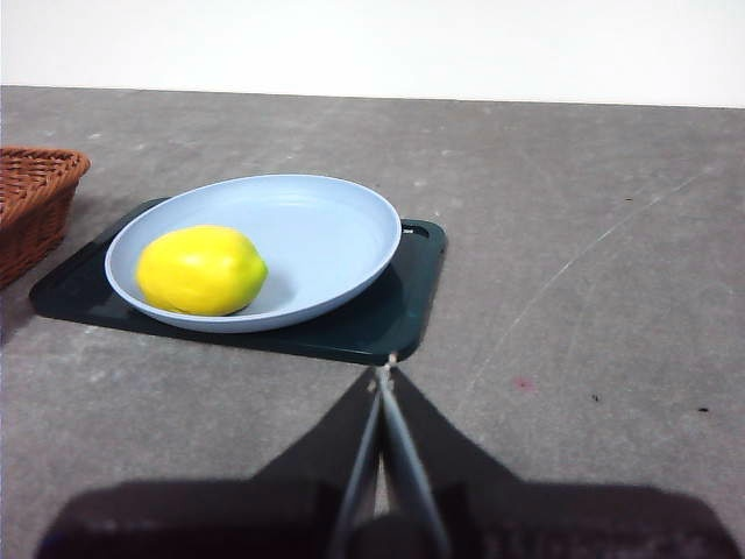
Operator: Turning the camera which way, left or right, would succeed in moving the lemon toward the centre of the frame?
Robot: left
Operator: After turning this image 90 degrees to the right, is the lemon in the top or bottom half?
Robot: top
